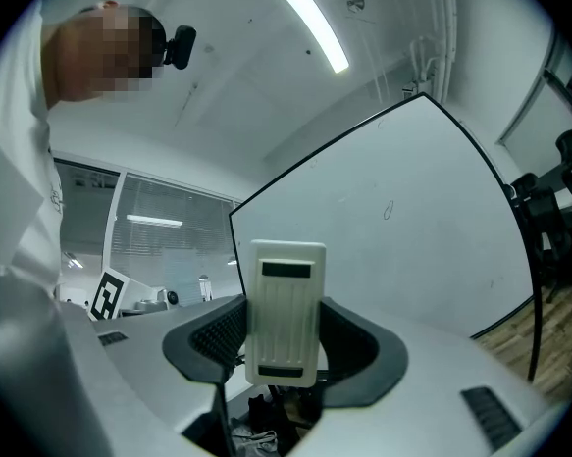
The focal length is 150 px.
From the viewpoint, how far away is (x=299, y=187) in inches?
25.26

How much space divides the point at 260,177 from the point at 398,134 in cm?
245.3

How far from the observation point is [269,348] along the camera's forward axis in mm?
85

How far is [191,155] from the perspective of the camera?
159.8cm

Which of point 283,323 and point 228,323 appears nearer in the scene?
point 228,323

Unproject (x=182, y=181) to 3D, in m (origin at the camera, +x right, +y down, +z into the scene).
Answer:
(-1.134, -0.507, 1.389)

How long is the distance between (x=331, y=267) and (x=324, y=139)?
2535mm

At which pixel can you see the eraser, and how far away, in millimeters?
(285, 311), 90 millimeters

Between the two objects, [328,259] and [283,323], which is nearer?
[283,323]

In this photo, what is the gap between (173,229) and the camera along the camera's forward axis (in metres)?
1.17

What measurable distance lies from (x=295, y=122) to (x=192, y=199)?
2248 millimetres

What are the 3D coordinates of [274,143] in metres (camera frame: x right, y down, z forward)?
(-0.237, -1.688, 2.705)

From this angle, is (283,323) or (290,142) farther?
(290,142)

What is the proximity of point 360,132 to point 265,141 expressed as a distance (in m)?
2.54

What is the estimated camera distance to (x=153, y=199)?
1093mm

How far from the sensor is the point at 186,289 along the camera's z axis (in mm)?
1071

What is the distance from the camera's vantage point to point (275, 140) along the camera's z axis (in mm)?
2643

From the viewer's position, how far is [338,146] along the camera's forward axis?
0.56m
